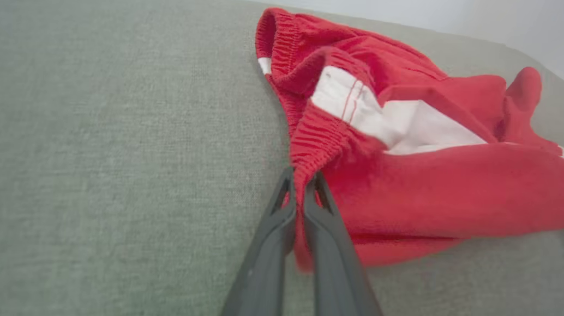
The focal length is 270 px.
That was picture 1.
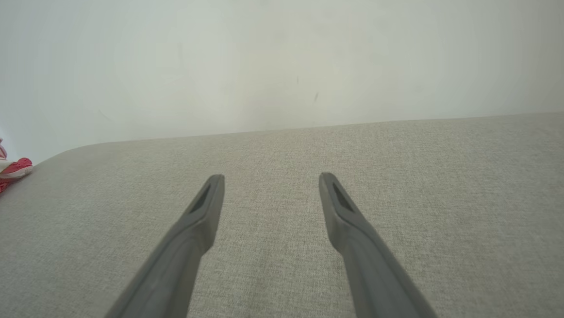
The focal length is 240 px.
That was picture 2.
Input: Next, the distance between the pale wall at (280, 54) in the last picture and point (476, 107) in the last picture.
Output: about 367 mm
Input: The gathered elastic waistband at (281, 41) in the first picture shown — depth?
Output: about 199 mm
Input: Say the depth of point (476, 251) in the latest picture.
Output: about 135 mm
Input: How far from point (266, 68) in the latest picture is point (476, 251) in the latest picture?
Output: about 441 mm
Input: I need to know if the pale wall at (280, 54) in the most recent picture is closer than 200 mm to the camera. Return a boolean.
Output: false
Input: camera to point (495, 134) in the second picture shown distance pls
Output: about 245 mm
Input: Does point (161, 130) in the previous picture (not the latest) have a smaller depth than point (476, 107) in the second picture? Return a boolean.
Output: true
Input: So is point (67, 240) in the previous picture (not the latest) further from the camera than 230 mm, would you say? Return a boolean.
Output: false
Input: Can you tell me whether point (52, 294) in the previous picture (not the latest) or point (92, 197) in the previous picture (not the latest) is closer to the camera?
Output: point (52, 294) in the previous picture (not the latest)
